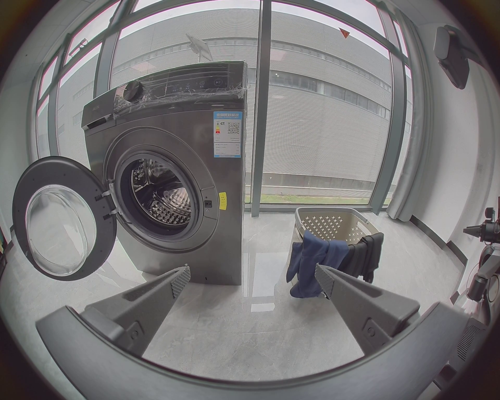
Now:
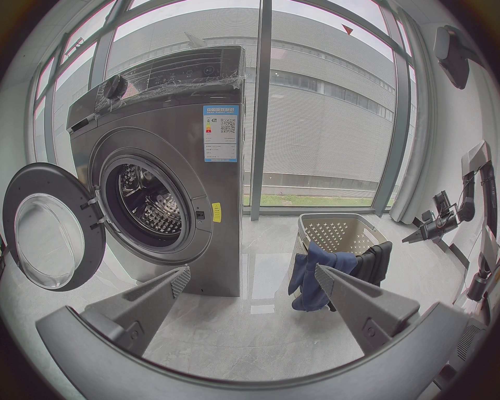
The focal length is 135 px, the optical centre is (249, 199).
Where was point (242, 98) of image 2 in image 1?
[245, 103]
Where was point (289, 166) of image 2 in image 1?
[288, 165]
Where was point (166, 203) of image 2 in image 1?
[172, 199]
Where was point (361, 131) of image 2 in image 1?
[357, 131]
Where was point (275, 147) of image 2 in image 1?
[274, 147]
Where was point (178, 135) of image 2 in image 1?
[192, 135]
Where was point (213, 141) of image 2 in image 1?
[221, 141]
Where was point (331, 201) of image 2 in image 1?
[329, 199]
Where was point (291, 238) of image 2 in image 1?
[290, 233]
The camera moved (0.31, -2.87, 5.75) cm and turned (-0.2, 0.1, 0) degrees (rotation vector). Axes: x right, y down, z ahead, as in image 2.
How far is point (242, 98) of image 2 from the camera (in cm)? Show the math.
Same point in image 1: (245, 103)
Lens distortion: too large to triangulate
Estimated depth ~ 22.0 cm
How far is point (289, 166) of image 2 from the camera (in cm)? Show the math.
Same point in image 1: (288, 165)
Lens distortion: small
Corrected for the turn = (288, 165) rotated by (0.2, -0.1, 0) degrees = (288, 165)
Disparity in x = 288 - 289 = -1 px, too small to triangulate
Estimated depth ~ 109.9 cm
